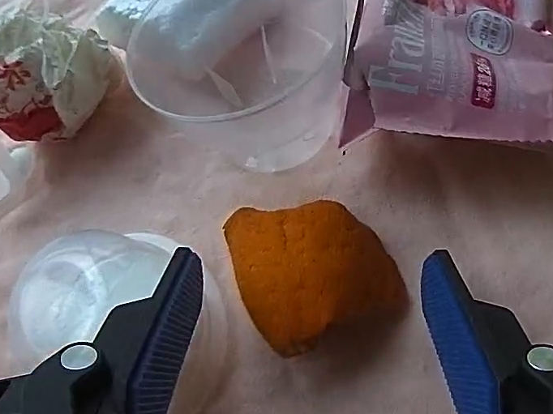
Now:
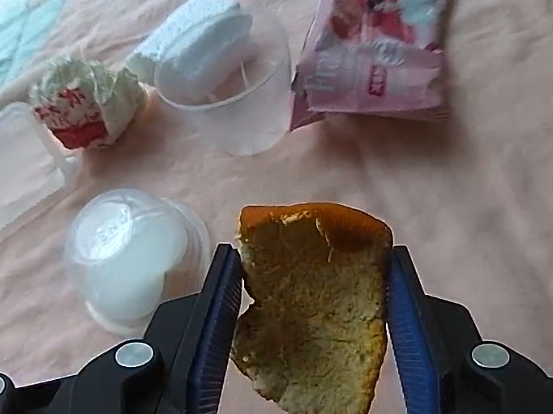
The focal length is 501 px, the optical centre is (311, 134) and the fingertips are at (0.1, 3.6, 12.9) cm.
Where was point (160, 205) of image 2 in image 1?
[137, 251]
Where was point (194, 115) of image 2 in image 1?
[188, 123]
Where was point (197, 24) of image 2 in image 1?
out of view
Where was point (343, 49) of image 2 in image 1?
[423, 21]
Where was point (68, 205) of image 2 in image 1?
[16, 222]
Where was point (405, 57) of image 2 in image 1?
[511, 40]
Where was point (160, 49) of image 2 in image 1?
[141, 3]
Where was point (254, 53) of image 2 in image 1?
[279, 9]
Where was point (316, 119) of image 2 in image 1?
[379, 128]
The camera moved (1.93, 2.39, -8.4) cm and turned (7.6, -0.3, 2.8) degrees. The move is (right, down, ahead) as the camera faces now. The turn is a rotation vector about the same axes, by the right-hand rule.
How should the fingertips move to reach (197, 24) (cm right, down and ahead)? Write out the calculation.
Match in image 1: out of view, so can't triangulate
Depth ≈ 27.4 cm
Right of the camera ≈ -6.5 cm
Down from the camera ≈ -6.2 cm
Offset = (right, down, depth) − fingertips = (-6.5, -6.2, 27.4) − (0.1, 3.6, 12.9) = (-6.6, -9.8, 14.5) cm
If I closed now, would that point be between the fingertips? no
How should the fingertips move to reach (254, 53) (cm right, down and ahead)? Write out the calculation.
Match in image 1: (279, 9)
Lens distortion: small
Without the rotation = (279, 9) rotated by (-7.6, 0.3, -2.8) degrees = (278, 79)
Disparity in y = 79 − 53 = 26 px
Pixels from centre = 79 − 134 = -55 px
Depth = (focal length × move down − pixels from centre × move ahead) / disparity = (501 × 2.39 − (-55) × (-8.4)) / 26 = (1197.39 − 462) / 26 = 735.39 / 26 = 28.3 cm
Right of the camera = (x − centre x) × depth / focal length = (254 − 311) × 28.3 / 501 = -3.2 cm
Down from the camera = (y − centre y) × depth / focal length = (53 − 134) × 28.3 / 501 = -4.6 cm
Offset = (right, down, depth) − fingertips = (-3.2, -4.6, 28.3) − (0.1, 3.6, 12.9) = (-3.3, -8.2, 15.4) cm
If I closed now, would that point be between the fingertips? no
